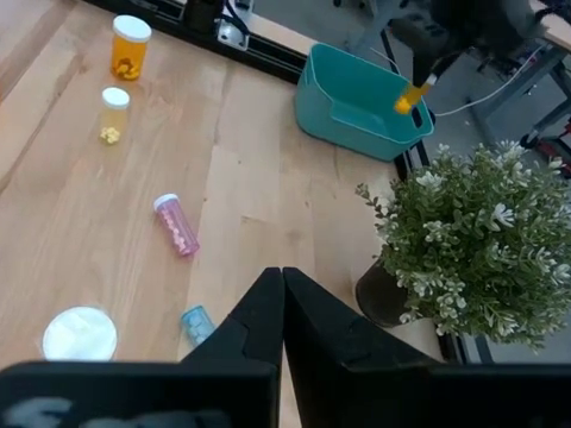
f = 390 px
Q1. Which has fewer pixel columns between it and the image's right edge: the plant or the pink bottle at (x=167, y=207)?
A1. The plant.

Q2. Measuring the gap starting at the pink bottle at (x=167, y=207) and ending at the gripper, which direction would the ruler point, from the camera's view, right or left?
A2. Right.

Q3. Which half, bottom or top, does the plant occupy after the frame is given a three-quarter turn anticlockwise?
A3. Bottom.

